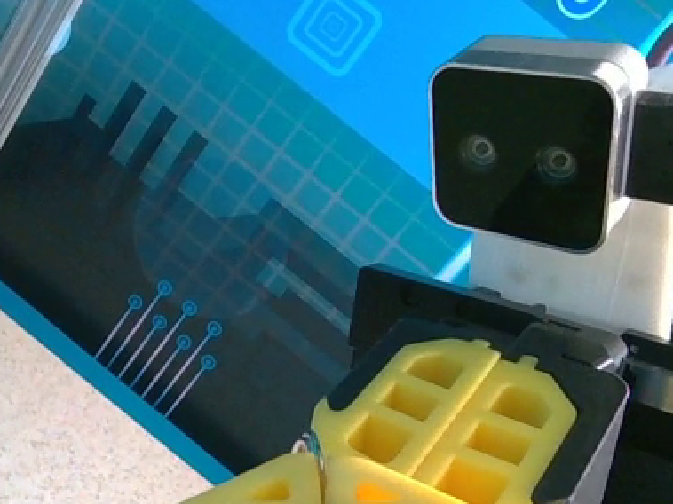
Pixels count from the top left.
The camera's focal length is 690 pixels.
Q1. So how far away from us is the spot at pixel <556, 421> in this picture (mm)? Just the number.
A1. 128

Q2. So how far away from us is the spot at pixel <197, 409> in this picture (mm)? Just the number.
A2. 816

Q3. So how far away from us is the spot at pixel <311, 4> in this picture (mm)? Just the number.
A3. 661

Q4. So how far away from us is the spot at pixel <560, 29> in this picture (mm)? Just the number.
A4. 621

